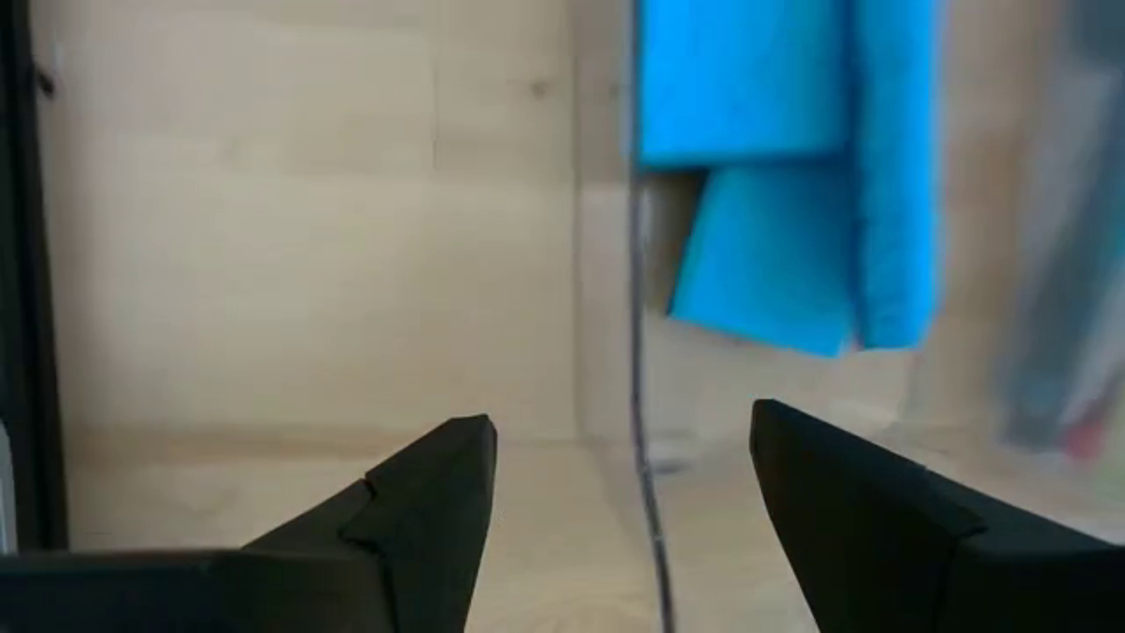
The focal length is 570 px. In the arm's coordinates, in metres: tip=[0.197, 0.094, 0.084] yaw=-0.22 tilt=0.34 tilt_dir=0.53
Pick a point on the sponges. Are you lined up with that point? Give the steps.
Sponges: at (793, 159)
Where the gripper would land: (529, 345)
Error right in the picture: about 0.067 m
Error up in the picture: about 0.058 m
Picture right, in the arm's axes = (cos(yaw), sin(yaw)) = (cos(-0.22), sin(-0.22)) = (0.976, -0.218)
Picture up, in the arm's axes = (-sin(yaw), cos(yaw)) = (0.218, 0.976)
Move = error right * picture right + error up * picture up = 0.067 * (0.976, -0.218) + 0.058 * (0.218, 0.976) = (0.078, 0.042) m
Goal = tip + move = (0.197, 0.094) + (0.078, 0.042) = (0.275, 0.136) m
Length of the move = sqrt(0.078^2 + 0.042^2) = 0.089 m
Lined up (within 0.02 m)? 0.089 >= 0.02, so no
